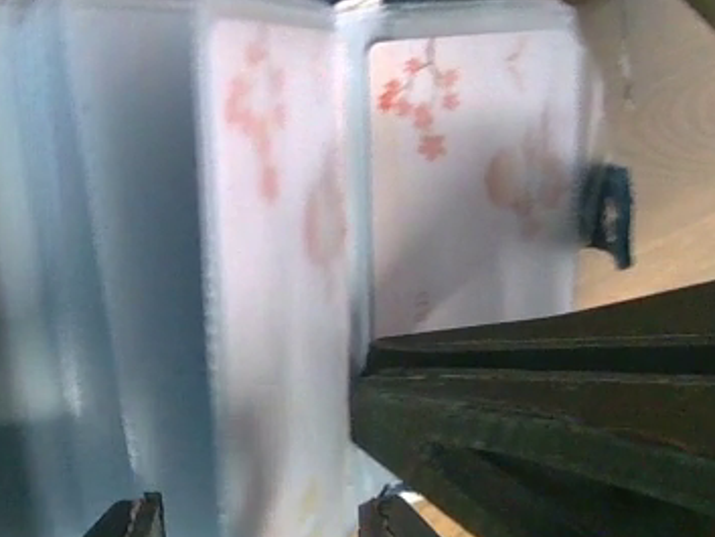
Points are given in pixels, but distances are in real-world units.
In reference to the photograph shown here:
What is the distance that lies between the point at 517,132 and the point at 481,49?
0.068ft

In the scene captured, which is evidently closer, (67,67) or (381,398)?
(67,67)

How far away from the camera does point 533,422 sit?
0.408 feet

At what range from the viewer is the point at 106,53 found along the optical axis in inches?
3.77

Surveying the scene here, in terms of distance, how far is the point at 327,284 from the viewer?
0.417 ft

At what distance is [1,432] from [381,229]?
3.07 inches

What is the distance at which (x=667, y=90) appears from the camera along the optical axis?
0.915ft

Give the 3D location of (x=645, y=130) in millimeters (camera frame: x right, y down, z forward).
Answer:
(91, -44, 266)

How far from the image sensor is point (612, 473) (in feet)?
0.391

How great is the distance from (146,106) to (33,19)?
0.017 m

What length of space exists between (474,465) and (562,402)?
2.8cm

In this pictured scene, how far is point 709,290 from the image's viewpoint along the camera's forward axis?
0.143 meters

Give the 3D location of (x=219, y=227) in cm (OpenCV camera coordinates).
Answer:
(-1.6, -0.5, 9.1)

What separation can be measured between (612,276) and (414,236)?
0.402ft

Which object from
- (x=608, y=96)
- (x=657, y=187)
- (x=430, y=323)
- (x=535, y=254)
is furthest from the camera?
(x=657, y=187)

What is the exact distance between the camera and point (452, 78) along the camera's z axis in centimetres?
15.7

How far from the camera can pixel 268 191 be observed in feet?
0.341

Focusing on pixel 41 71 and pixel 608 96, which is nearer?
pixel 41 71

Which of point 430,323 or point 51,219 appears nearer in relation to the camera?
point 51,219

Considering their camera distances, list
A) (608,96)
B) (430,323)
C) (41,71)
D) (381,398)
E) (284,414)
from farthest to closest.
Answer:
(608,96)
(430,323)
(381,398)
(284,414)
(41,71)

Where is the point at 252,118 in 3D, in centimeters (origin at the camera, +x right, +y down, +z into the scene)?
(-1.3, -1.9, 9.9)

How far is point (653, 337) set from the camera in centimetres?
13.7

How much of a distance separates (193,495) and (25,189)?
4.7cm
